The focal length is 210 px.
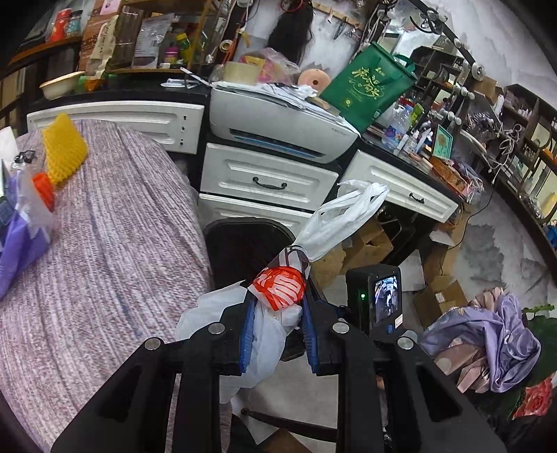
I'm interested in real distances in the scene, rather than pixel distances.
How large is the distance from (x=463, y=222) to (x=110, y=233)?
1.78 metres

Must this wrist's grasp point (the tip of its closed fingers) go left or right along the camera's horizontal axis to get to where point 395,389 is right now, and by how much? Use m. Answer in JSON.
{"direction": "right", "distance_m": 0.039}

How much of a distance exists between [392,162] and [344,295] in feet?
2.45

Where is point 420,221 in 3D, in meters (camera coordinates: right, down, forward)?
(0.877, -0.076, 1.122)

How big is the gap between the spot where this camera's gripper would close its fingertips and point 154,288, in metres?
0.10

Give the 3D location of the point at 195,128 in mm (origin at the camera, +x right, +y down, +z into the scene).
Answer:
(-226, -284, 495)

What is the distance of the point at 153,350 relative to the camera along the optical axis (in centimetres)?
6.0

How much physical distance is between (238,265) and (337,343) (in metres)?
0.52

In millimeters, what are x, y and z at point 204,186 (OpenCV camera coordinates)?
(-242, -152, 651)

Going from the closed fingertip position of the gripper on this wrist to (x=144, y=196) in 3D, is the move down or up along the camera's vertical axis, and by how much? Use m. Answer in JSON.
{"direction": "up", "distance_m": 0.077}

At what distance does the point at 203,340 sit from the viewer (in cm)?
6.9

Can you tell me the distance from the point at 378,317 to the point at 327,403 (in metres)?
0.82

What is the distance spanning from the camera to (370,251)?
1.07m

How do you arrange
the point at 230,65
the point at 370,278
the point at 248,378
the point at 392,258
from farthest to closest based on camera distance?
the point at 392,258 → the point at 230,65 → the point at 370,278 → the point at 248,378

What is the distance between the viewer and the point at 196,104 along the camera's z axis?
456mm

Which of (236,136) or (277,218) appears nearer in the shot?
(236,136)

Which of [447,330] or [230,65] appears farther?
[447,330]

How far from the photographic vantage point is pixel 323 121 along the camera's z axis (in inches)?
19.32

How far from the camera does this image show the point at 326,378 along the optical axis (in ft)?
2.52

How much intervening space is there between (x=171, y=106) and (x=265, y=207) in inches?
17.77

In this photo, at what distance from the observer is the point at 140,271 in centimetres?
14.8

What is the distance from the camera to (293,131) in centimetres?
51.7

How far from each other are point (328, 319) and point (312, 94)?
2.142ft

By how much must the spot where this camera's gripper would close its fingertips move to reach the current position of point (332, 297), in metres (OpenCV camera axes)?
(0.281, 0.300, 0.943)

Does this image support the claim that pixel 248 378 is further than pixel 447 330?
No

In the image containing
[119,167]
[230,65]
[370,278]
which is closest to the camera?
[370,278]

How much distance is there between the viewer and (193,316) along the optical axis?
0.305 feet
